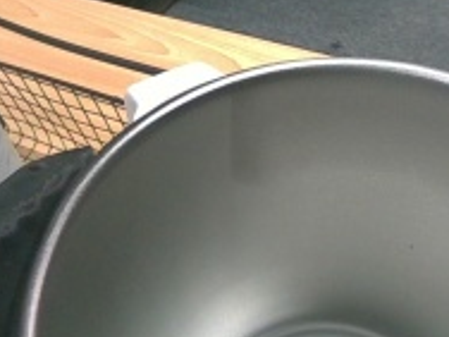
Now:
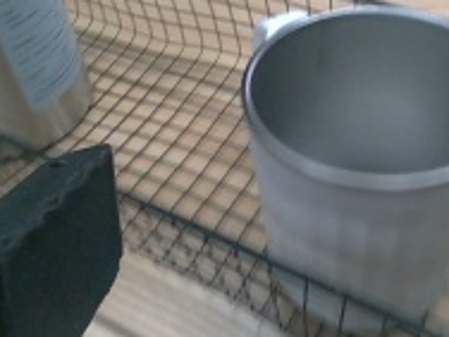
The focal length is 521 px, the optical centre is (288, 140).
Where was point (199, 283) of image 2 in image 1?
out of view
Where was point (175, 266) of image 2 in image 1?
out of view
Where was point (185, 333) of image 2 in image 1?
out of view
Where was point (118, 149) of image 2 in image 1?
hidden
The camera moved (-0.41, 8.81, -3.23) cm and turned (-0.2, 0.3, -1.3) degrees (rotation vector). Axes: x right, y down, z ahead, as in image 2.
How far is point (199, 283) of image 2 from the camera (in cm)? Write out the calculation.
Same point in image 1: out of view, so can't triangulate
Estimated depth: about 23.3 cm
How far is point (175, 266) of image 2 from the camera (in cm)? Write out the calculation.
Same point in image 1: out of view, so can't triangulate
Estimated depth: about 23.9 cm
